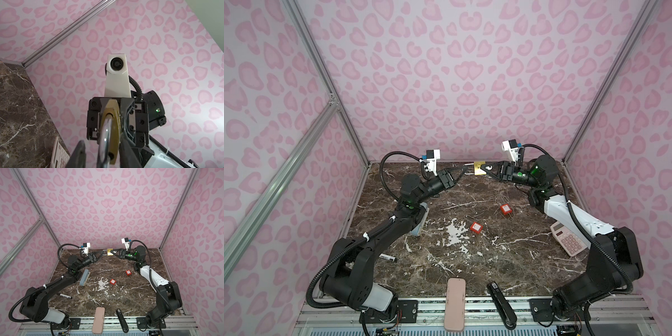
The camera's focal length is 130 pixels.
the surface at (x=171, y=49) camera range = 74.5 centimeters
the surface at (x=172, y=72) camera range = 74.9 centimeters
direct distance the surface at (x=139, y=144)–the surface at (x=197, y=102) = 67.2 centimeters
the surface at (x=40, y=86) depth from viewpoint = 76.5 centimeters
